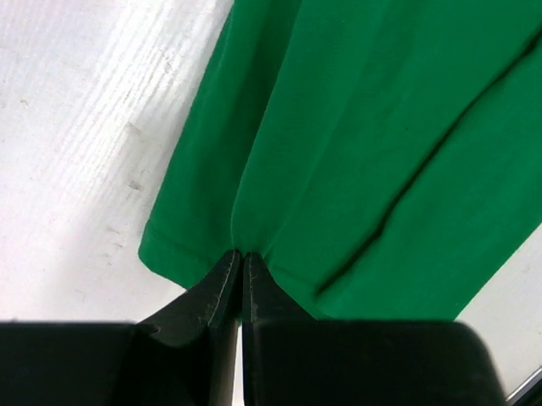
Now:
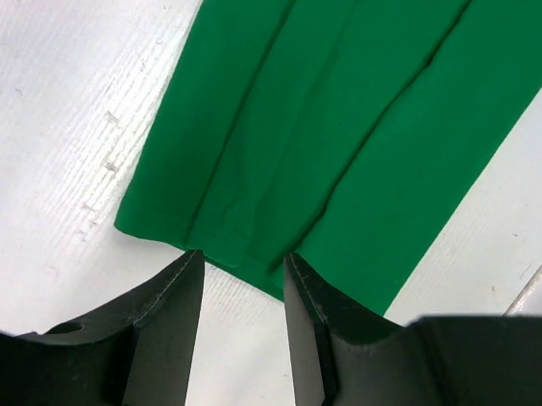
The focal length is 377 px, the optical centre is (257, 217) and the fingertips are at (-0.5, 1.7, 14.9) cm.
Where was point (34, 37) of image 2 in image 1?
[36, 36]
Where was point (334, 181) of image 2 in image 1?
[395, 197]
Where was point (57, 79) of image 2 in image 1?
[67, 86]
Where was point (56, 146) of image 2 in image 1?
[72, 164]
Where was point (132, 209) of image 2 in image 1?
[154, 239]
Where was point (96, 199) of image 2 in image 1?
[121, 220]
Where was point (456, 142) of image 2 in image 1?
out of view
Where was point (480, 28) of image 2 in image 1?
out of view
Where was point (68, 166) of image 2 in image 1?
[88, 186]
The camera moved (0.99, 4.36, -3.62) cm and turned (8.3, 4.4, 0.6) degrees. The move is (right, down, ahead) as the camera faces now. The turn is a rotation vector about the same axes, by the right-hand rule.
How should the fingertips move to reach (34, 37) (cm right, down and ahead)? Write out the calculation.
In image 1: (36, 36)
Lens distortion: small
Corrected for the turn = (36, 36) rotated by (-8.3, -4.4, -0.6) degrees = (8, 95)
Parallax in y = 95 - 37 = 58 px
Pixels from centre = 95 - 217 = -122 px
Depth = (focal length * move down - pixels from centre * move ahead) / parallax = (377 * 4.36 - (-122) * (-3.62)) / 58 = (1643.72 - 441.64) / 58 = 1202.08 / 58 = 20.7 cm
Right of the camera ~ -12.5 cm
Down from the camera ~ -10.0 cm
From the fingertips = (right, down, depth) - fingertips = (-12.5, -10.0, 20.7) - (-0.5, 1.7, 14.9) = (-12.0, -11.7, 5.8) cm
Between the fingers? no
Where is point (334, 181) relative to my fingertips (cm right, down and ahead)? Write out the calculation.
In image 1: (395, 197)
Lens distortion: small
Corrected for the turn = (395, 197) rotated by (-8.3, -4.4, -0.6) degrees = (363, 250)
Parallax in y = 250 - 181 = 69 px
Pixels from centre = 250 - 217 = 33 px
Depth = (focal length * move down - pixels from centre * move ahead) / parallax = (377 * 4.36 - 33 * (-3.62)) / 69 = (1643.72 - (-119.46)) / 69 = 1763.18 / 69 = 25.6 cm
Right of the camera = (x - centre x) * depth / focal length = (334 - 257) * 25.6 / 377 = 5.2 cm
Down from the camera = (y - centre y) * depth / focal length = (181 - 217) * 25.6 / 377 = -2.4 cm
From the fingertips = (right, down, depth) - fingertips = (5.2, -2.4, 25.6) - (-0.5, 1.7, 14.9) = (5.7, -4.1, 10.7) cm
Between the fingers? no
